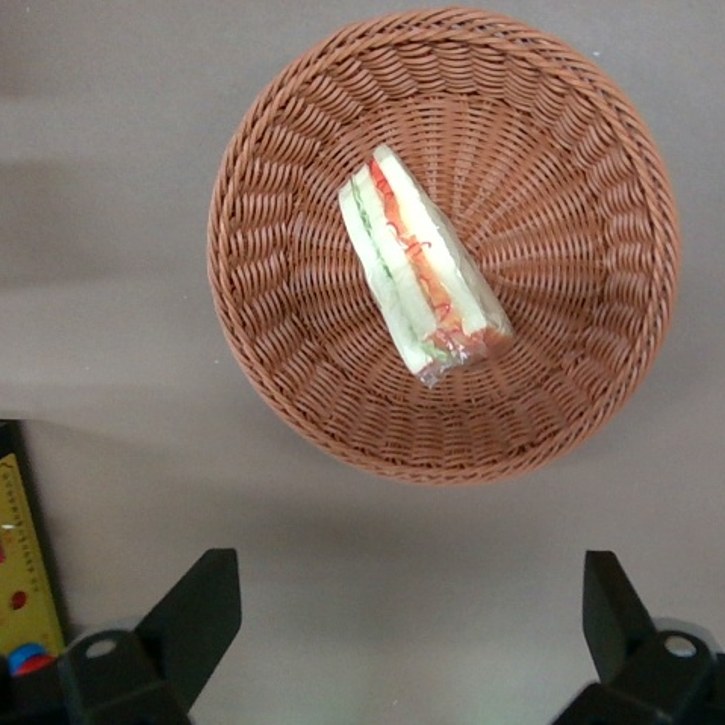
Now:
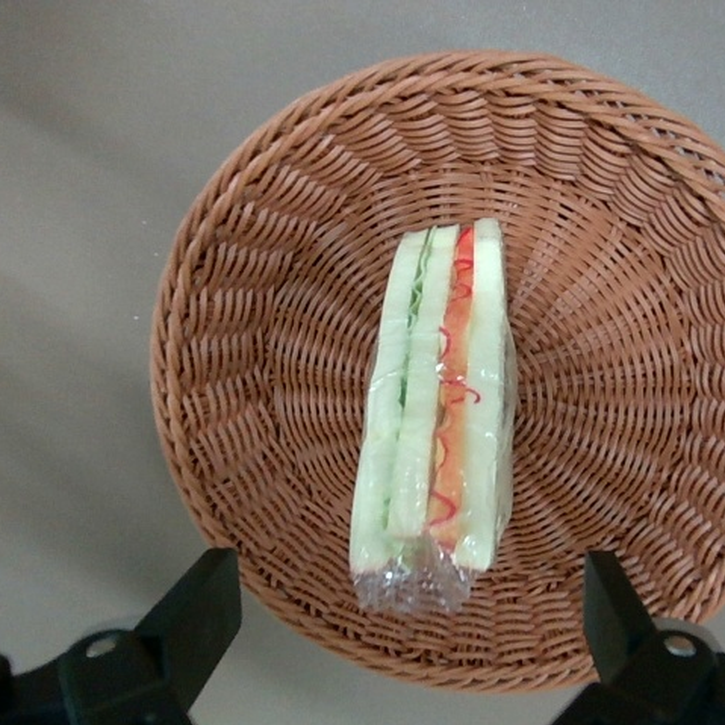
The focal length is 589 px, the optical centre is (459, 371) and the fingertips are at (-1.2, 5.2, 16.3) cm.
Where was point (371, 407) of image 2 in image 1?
[374, 289]
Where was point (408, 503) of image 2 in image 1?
[422, 319]
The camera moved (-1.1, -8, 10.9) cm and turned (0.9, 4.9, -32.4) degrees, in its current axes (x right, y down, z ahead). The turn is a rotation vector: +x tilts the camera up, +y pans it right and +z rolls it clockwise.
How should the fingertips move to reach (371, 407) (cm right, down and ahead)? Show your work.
Same point in image 1: (374, 289)
Lens distortion: small
With the camera's turn undone = (374, 289) rotated by (-0.9, -4.9, 32.4) degrees = (380, 250)
Parallax in y = 250 - 407 = -157 px
Pixels from centre = 250 - 371 = -121 px
Depth = (focal length * move down - pixels from centre * move ahead) / parallax = (589 * (-8) - (-121) * 10.9) / (-157) = (-4712 - (-1318.9)) / (-157) = -3393.1 / (-157) = 21.6 cm
Right of the camera = (x - centre x) * depth / focal length = (371 - 459) * 21.6 / 589 = -3.2 cm
Down from the camera = (y - centre y) * depth / focal length = (407 - 371) * 21.6 / 589 = 1.3 cm
From the fingertips = (right, down, depth) - fingertips = (-3.2, 1.3, 21.6) - (-1.2, 5.2, 16.3) = (-2.0, -3.9, 5.3) cm
Between the fingers? no
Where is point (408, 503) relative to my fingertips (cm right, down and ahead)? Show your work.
Same point in image 1: (422, 319)
Lens distortion: small
With the camera's turn undone = (422, 319) rotated by (-0.9, -4.9, 32.4) degrees = (405, 302)
Parallax in y = 302 - 503 = -201 px
Pixels from centre = 302 - 371 = -69 px
Depth = (focal length * move down - pixels from centre * move ahead) / parallax = (589 * (-8) - (-69) * 10.9) / (-201) = (-4712 - (-752.1)) / (-201) = -3959.9 / (-201) = 19.7 cm
Right of the camera = (x - centre x) * depth / focal length = (408 - 459) * 19.7 / 589 = -1.7 cm
Down from the camera = (y - centre y) * depth / focal length = (503 - 371) * 19.7 / 589 = 4.4 cm
From the fingertips = (right, down, depth) - fingertips = (-1.7, 4.4, 19.7) - (-1.2, 5.2, 16.3) = (-0.5, -0.8, 3.4) cm
Between the fingers? no
